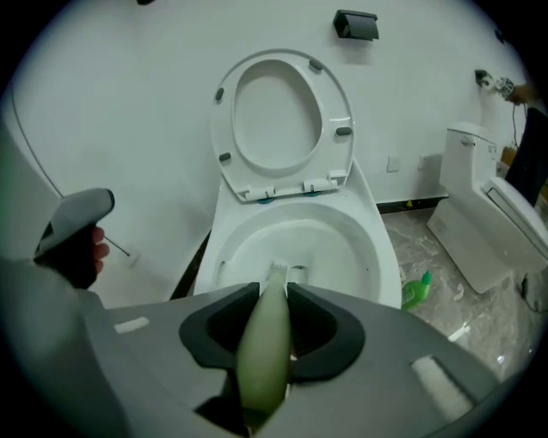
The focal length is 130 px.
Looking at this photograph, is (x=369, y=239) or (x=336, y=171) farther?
(x=336, y=171)

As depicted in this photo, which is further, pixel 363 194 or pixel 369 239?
pixel 363 194

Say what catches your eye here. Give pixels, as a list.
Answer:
- pale green handle [263,344]

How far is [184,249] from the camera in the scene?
70.4cm

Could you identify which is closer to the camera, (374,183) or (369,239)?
(369,239)

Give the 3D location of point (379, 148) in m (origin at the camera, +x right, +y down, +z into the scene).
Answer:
(0.536, -0.359, 0.504)

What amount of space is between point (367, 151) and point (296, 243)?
0.605m

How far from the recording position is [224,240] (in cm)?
30.4

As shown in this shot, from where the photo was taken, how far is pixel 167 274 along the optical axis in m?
0.565

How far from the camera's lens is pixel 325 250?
31.1cm

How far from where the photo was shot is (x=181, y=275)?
65.3 centimetres

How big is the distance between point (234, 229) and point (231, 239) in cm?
2.7

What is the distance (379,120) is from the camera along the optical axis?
16.78 inches

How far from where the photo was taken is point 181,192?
0.705 metres

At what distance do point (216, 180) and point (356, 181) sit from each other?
2.448 feet

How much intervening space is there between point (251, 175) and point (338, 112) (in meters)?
0.267

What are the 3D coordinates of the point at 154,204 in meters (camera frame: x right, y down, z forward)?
(-0.619, -0.077, 0.531)

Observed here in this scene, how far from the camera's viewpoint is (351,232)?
0.873ft
